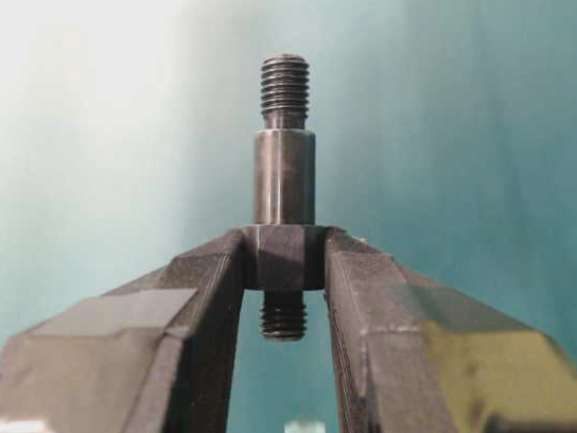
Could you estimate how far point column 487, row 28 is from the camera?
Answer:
roughly 0.261 m
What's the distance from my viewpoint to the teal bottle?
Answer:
This image doesn't seem to have a teal bottle in it.
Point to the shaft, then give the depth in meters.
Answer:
column 282, row 183, 0.154 m
